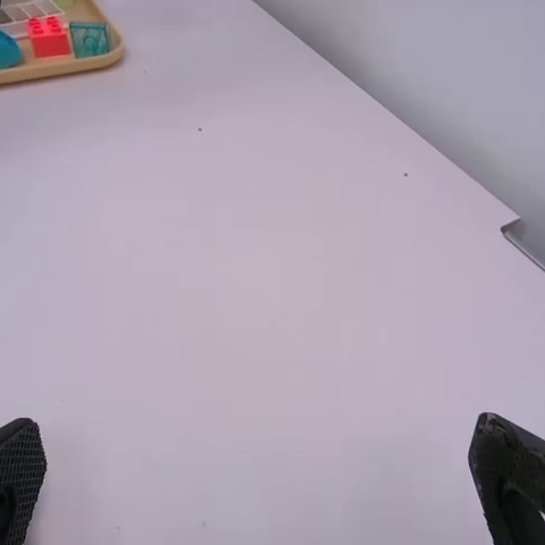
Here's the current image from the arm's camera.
Taking x to grow rightward, would the offset dx = x_centre - x_object for the toy be negative or positive? Answer in JSON.
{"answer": "positive"}
If I add a logo on one half, which half keeps it off the toy, left or right? Answer in JSON.
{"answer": "right"}
